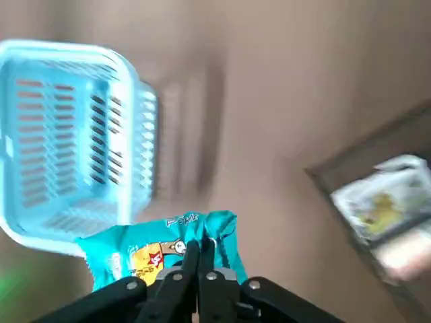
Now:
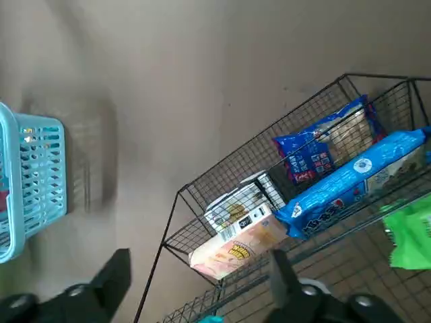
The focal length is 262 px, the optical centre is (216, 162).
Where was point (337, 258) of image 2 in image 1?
out of view
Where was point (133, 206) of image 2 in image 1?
[235, 193]
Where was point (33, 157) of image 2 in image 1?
hidden
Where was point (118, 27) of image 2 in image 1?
out of view
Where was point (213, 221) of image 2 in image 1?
[353, 212]
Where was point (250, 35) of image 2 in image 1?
out of view
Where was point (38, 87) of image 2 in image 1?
[125, 46]
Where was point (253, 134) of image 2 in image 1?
[396, 112]
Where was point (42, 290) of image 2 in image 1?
hidden
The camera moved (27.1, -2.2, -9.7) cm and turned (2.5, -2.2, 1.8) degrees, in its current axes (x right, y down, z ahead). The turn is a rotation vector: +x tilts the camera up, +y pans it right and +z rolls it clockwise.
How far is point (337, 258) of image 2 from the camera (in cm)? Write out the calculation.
In image 1: out of view, so can't triangulate
Depth by eye: about 57.4 cm
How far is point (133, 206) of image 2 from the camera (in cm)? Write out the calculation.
In image 1: (235, 193)
Lens distortion: small
Corrected for the turn = (235, 193) rotated by (-2.5, 2.2, -1.8) degrees = (246, 204)
Parallax in x = 246 - 133 = 113 px
Pixels from centre = 246 - 216 = 30 px
Depth = (focal length * move right - pixels from centre * move ahead) / parallax = (262 * 27.1 - 30 * (-9.7)) / 113 = (7100.2 - (-291)) / 113 = 7391.2 / 113 = 65.4 cm
